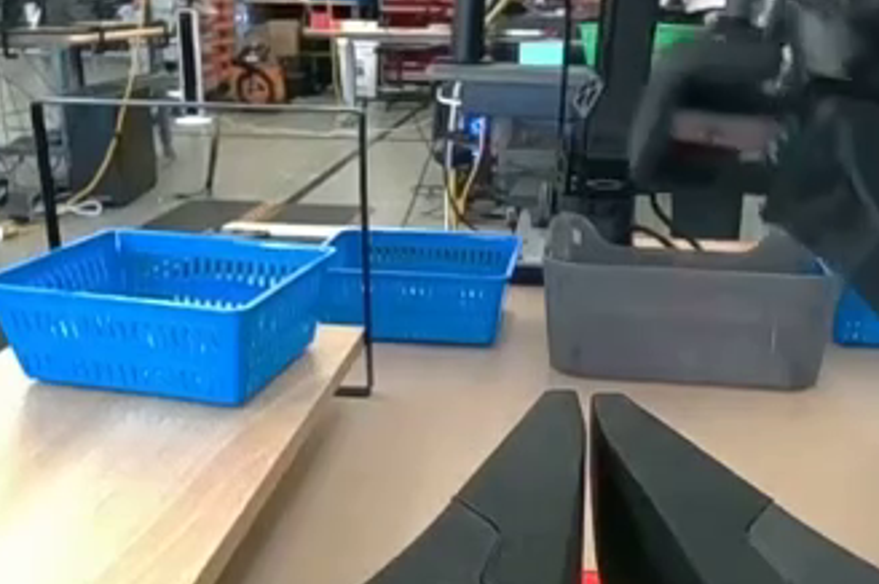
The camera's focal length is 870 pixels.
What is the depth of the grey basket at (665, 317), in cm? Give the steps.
Physical span ≈ 18.8 cm
Edge pixels: (547, 292), (832, 319)
Span in the image = sqrt((832 - 547)^2 + (319 - 292)^2) = 286 px
Distance = focal length * physical span / span in the image = 870 * 18.8 / 286 = 57.2 cm
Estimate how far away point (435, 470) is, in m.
0.48
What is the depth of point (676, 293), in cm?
58.7
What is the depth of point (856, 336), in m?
0.66
